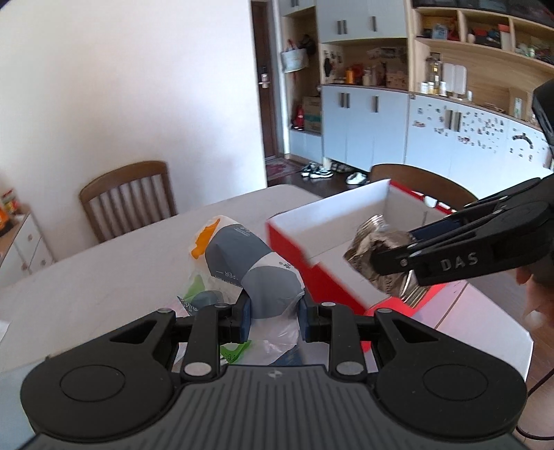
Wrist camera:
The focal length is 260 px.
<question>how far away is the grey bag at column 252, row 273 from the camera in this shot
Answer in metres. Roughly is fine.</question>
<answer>0.14</answer>
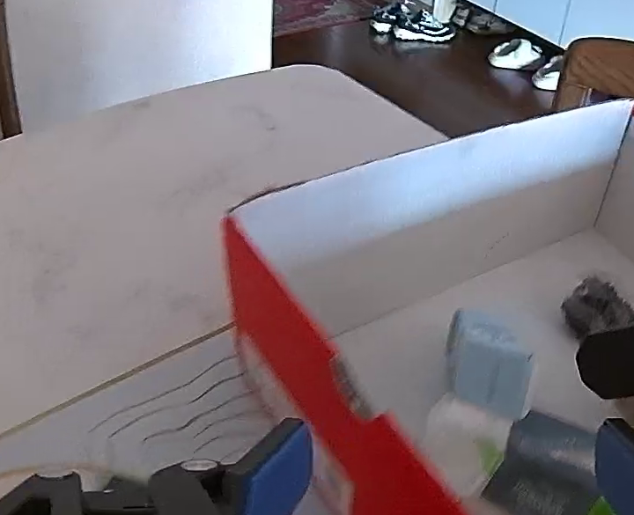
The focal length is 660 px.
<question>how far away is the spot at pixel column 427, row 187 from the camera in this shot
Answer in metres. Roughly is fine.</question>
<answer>0.34</answer>
